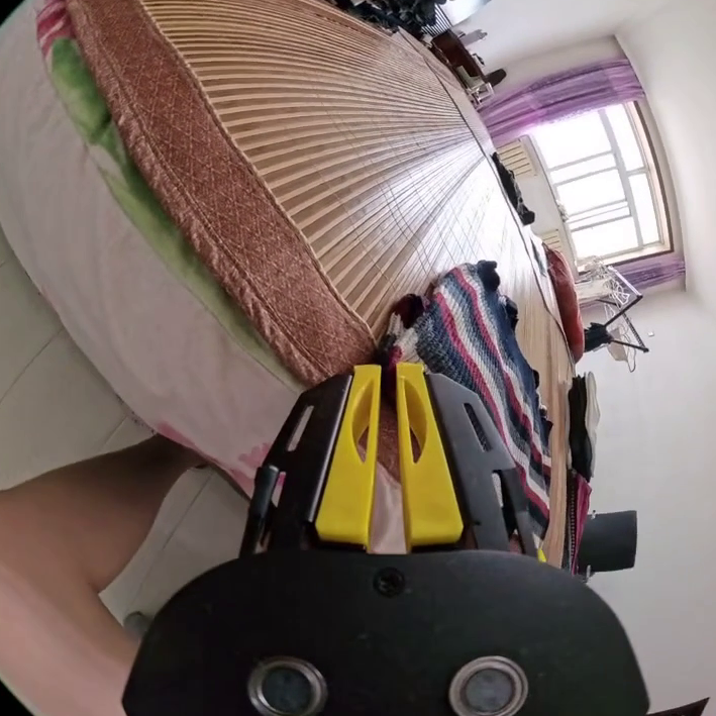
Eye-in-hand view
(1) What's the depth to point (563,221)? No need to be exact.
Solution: Point (563,221) sits about 406 centimetres away.
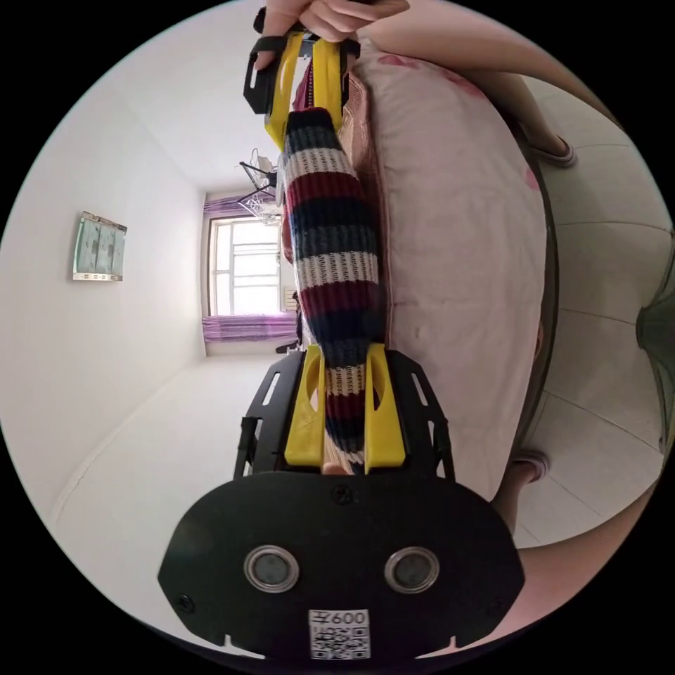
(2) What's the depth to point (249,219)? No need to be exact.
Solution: Point (249,219) sits about 398 centimetres away.
